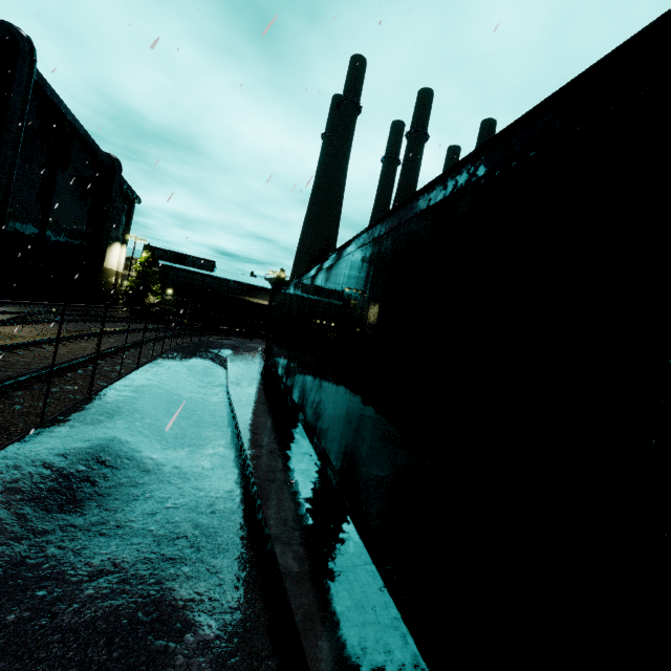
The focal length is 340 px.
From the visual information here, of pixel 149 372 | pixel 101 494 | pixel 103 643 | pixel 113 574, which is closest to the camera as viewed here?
pixel 103 643

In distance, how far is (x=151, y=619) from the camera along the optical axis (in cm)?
307

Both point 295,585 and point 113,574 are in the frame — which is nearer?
point 295,585

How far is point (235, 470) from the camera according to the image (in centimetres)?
631

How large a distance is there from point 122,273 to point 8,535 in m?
52.5

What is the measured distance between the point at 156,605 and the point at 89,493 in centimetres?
234

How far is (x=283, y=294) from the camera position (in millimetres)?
12062

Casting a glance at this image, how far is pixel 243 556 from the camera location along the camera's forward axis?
13.5ft

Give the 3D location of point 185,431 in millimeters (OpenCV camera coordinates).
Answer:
(-3460, 2206, 7715)

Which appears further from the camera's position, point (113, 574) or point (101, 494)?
point (101, 494)

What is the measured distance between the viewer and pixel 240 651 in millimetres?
2938

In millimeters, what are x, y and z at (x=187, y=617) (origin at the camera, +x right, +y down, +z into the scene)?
(-1397, 2652, 3160)

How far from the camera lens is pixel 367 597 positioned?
3225mm

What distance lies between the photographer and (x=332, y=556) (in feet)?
12.2

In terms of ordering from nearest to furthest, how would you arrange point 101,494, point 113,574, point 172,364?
1. point 113,574
2. point 101,494
3. point 172,364

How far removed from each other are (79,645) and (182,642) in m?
0.79

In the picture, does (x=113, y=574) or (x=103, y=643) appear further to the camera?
(x=113, y=574)

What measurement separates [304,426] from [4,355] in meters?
9.52

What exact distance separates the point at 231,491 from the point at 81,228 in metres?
40.0

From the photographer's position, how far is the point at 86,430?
5988 mm

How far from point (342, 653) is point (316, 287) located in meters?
5.11

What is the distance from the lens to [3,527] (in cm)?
365

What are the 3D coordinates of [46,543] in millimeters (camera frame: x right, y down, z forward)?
(-3180, 2291, 3693)
